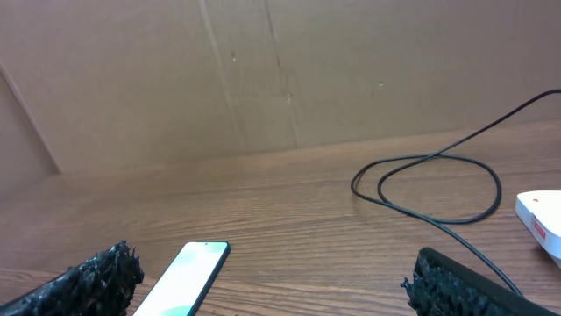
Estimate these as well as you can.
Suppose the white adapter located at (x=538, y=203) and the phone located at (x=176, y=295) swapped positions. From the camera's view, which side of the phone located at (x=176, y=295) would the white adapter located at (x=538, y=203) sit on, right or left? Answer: Left.
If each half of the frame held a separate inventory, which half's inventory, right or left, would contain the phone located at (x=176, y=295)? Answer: Left.
